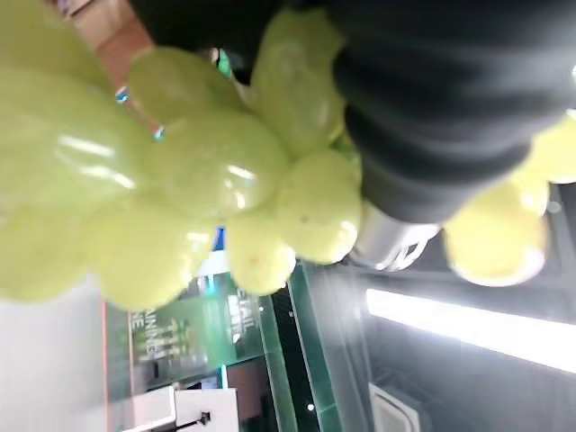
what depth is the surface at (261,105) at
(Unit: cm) 7.5
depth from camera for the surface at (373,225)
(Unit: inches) 3.1
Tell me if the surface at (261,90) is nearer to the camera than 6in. Yep
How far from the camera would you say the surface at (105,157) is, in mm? 61
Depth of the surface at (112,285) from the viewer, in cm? 7.5
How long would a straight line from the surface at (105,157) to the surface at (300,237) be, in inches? 1.9
